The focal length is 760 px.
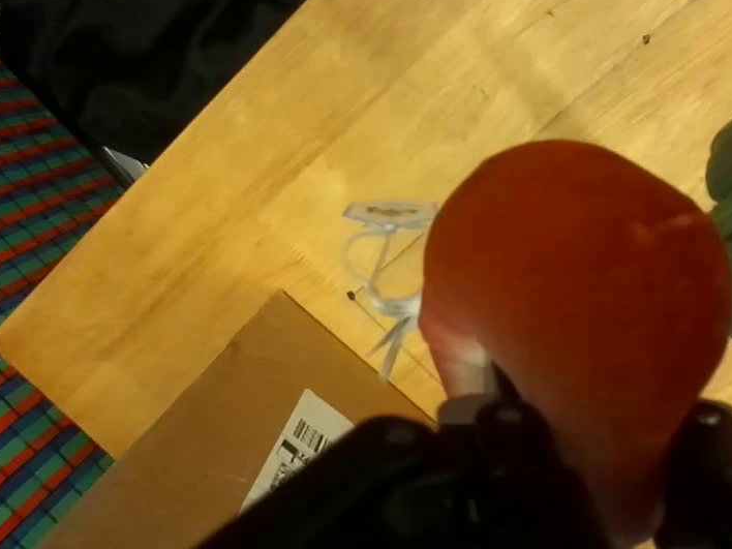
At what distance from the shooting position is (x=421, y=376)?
0.490 metres

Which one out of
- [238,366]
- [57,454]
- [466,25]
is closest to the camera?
[238,366]

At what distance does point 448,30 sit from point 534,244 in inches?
12.41

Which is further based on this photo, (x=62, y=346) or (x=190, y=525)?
(x=62, y=346)

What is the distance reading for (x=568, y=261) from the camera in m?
0.133

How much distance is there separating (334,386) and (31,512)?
1.341 feet

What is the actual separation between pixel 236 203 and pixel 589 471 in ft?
1.255

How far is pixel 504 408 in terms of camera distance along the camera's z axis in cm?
12.8

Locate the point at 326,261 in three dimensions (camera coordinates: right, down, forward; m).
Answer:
(-0.024, -0.008, 0.480)

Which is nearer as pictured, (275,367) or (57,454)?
(275,367)

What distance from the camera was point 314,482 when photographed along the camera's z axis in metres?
0.109

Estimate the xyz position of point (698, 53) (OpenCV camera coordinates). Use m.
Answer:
(0.181, -0.120, 0.400)

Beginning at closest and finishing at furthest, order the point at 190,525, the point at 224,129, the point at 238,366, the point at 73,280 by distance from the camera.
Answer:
1. the point at 190,525
2. the point at 238,366
3. the point at 224,129
4. the point at 73,280

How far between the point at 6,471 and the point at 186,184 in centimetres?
38.7

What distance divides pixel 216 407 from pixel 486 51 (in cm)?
24.2

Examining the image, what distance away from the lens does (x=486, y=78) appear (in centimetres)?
42.7

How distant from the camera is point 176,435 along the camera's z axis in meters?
0.308

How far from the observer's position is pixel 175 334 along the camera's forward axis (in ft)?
1.696

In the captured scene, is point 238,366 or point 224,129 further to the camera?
point 224,129

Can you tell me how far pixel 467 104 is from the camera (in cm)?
43.3

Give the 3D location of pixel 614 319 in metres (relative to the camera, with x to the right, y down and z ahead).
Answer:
(0.043, 0.008, 0.127)

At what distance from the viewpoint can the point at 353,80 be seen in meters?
0.442

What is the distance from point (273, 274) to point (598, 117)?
0.221m
